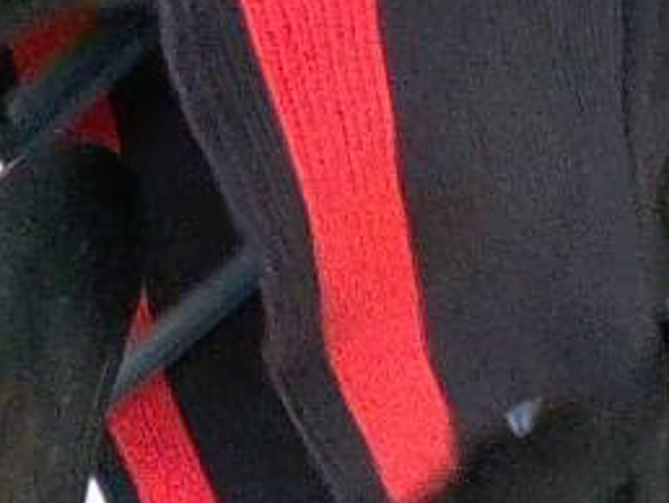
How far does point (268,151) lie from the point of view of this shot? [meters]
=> around 0.089 m
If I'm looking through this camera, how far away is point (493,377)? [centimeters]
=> around 12.0 cm
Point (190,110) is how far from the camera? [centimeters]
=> around 8.5 cm
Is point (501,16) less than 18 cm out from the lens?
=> yep
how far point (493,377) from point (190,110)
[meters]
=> around 0.053 m
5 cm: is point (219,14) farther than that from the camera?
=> yep
